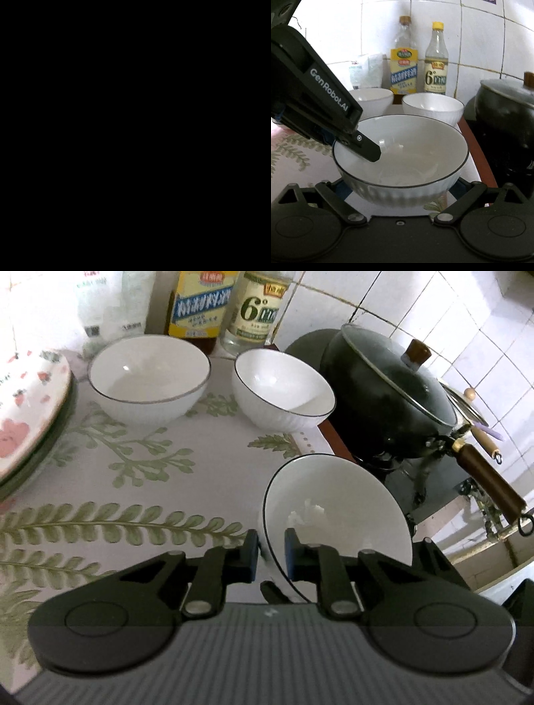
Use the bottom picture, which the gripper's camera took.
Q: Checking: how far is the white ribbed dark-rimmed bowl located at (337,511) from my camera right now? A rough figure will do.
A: 8 in
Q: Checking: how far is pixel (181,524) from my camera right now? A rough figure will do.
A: 7 in
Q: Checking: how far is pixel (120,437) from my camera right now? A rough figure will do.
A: 8 in
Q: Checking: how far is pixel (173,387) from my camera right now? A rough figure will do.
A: 10 in
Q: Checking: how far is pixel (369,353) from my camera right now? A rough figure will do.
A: 12 in
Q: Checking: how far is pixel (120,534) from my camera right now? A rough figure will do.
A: 6 in
